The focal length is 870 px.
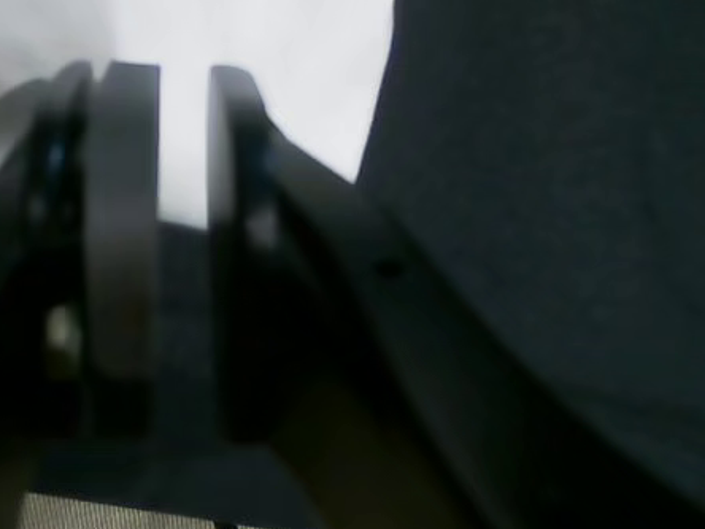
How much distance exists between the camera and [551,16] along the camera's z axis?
205mm

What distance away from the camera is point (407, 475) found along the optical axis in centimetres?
7.0

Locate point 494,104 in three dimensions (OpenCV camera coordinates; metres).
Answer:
(0.031, -0.037, 0.208)

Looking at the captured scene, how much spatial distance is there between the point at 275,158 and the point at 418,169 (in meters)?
0.117

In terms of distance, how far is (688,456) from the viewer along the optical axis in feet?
0.908

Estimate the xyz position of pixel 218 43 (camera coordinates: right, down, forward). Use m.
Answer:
(-0.028, -0.046, 0.177)

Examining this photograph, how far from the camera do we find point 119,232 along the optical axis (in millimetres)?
87

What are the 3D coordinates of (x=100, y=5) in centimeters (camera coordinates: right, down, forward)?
(-5.0, -5.2, 16.5)

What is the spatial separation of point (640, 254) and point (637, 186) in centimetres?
1.9

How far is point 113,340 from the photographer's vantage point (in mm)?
90

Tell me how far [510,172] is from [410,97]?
3.4 centimetres

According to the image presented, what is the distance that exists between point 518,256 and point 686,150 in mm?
49

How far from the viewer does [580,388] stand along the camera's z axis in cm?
25.1

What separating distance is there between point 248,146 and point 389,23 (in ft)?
0.350

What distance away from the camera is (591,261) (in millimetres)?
238

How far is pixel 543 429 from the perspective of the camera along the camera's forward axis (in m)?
0.068

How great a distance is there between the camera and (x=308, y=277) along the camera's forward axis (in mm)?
84

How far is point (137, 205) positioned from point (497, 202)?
5.62 inches

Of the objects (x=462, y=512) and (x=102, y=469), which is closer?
(x=462, y=512)
